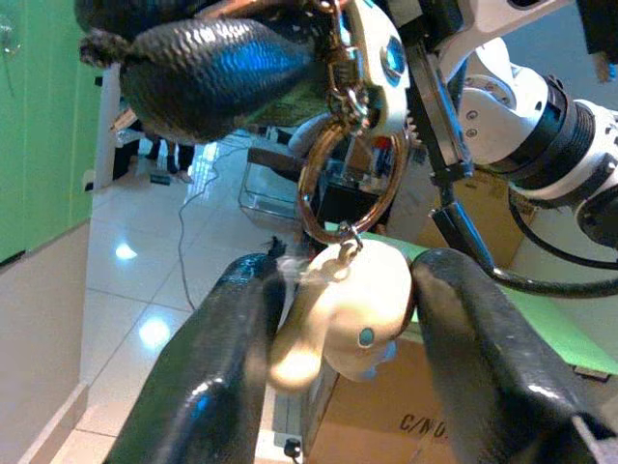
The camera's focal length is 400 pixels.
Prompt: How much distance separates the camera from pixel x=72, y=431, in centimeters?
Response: 87.4 cm.

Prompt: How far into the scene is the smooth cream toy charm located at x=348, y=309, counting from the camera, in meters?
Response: 0.090 m.

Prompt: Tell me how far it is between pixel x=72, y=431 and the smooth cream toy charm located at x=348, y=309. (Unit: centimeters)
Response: 103.9 cm.

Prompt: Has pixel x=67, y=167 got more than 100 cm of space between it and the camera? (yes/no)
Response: No.

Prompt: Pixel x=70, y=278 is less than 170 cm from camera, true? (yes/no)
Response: Yes.

